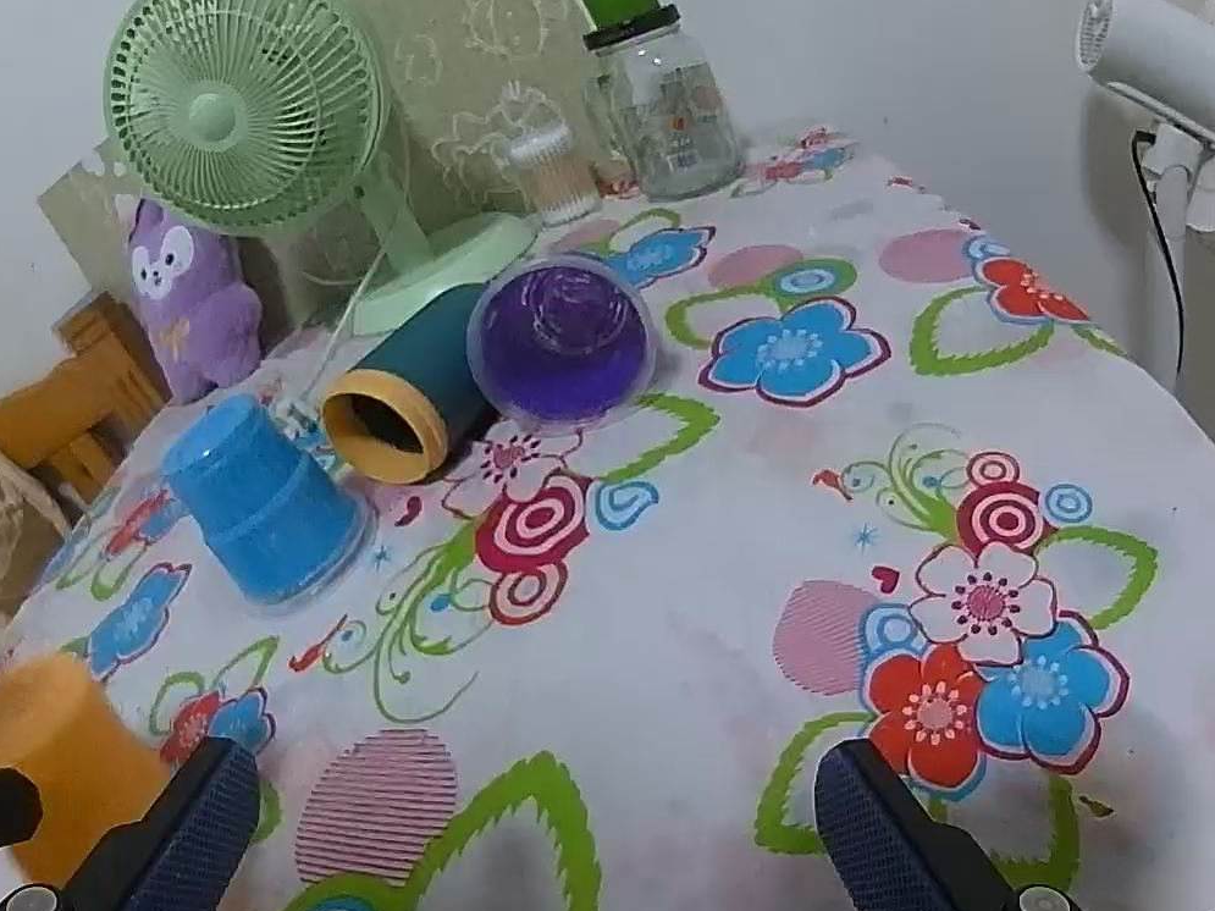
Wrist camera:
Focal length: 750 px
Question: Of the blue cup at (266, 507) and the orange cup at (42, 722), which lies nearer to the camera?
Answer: orange cup

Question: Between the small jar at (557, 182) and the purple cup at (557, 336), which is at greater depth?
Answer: small jar

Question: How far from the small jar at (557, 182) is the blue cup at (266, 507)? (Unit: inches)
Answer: 16.1

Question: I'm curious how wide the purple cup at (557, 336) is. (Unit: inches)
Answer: 3.0

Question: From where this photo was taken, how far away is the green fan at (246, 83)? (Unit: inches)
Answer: 15.5

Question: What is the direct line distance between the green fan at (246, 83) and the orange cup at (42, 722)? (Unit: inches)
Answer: 16.3

